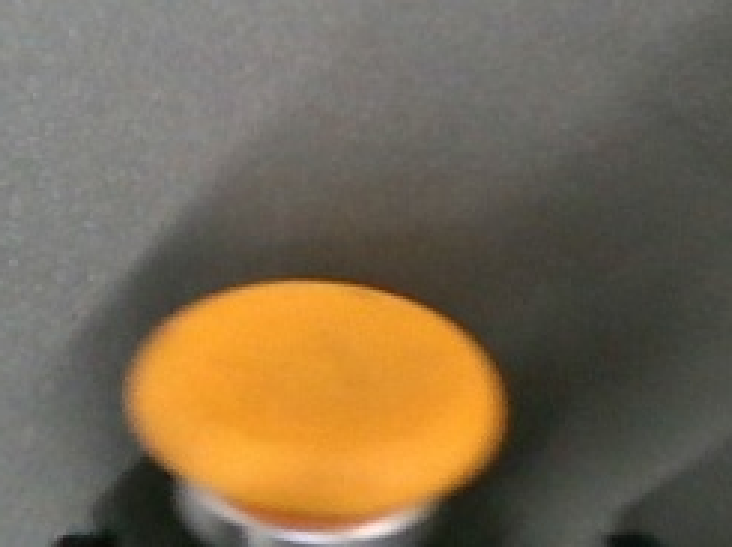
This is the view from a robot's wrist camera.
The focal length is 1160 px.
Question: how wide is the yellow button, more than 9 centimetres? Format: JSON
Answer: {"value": false}

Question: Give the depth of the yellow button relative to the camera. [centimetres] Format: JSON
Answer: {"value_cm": 11.7}

